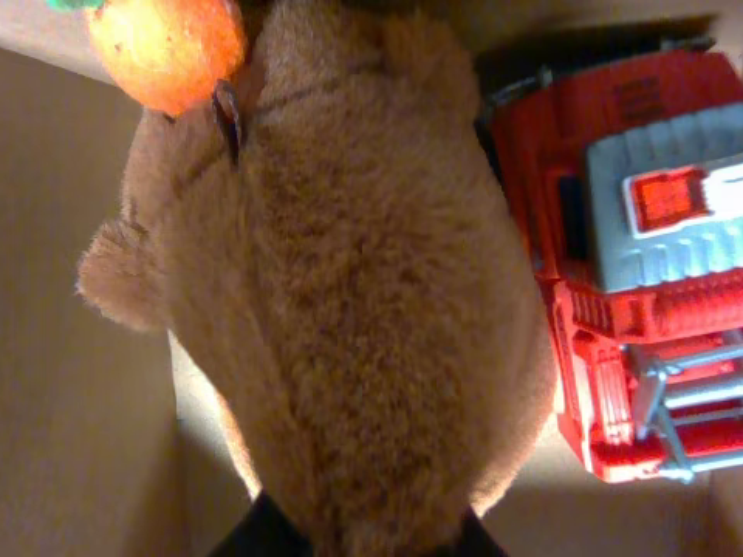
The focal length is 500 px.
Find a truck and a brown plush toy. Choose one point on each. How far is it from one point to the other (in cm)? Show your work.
Truck: at (669, 180), depth ≈ 8.9 cm
Brown plush toy: at (308, 245), depth ≈ 7.8 cm
Difference across the image ≈ 6.5 cm
Depth difference = 8.9 − 7.8 = 1.1 cm
Total distance = √(difference across the image² + depth difference²) = √(6.5² + 1.1²) = 6.6 cm
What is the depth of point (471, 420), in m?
0.075
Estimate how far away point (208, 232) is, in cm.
8.3
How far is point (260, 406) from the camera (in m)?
0.074
